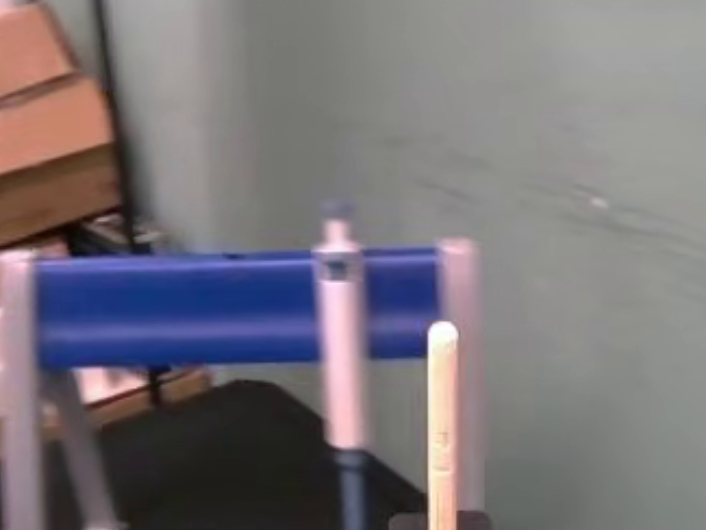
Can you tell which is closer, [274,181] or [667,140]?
[667,140]

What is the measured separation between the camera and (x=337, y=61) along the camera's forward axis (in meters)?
1.187

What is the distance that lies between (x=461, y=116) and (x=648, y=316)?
0.321 metres

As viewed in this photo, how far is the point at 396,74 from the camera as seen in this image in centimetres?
107.9

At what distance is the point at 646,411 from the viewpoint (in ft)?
2.874

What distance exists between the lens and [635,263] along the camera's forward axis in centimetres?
83.7

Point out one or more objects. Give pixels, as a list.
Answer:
- rod [444,455]

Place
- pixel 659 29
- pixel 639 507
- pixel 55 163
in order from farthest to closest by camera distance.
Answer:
pixel 55 163
pixel 639 507
pixel 659 29

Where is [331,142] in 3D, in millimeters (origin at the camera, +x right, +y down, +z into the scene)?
(-31, -180, 1247)

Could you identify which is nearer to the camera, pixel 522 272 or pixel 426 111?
pixel 522 272

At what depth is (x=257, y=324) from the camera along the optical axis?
0.540 metres

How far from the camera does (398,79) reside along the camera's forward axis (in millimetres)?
1081

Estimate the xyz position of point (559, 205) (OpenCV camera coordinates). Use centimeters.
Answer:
(22.0, -6.4, 90.2)

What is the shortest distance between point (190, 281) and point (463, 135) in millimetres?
543

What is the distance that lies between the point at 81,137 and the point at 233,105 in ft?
1.564

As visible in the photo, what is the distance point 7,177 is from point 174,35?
1.599ft

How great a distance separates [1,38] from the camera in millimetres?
1726

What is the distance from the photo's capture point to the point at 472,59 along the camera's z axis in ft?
3.137
